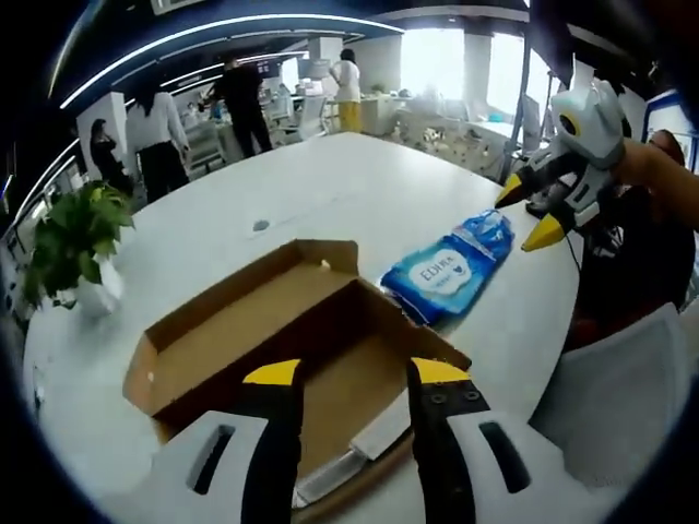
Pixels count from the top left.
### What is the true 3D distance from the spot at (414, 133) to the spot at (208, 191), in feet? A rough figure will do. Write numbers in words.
Twelve feet

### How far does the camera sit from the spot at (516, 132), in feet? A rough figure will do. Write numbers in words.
Two feet

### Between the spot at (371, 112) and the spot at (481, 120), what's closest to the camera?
The spot at (481, 120)

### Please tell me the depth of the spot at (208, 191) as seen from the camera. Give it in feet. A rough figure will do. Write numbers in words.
Two feet

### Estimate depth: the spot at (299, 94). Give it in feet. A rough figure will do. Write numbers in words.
Ten feet

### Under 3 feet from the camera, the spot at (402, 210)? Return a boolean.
True

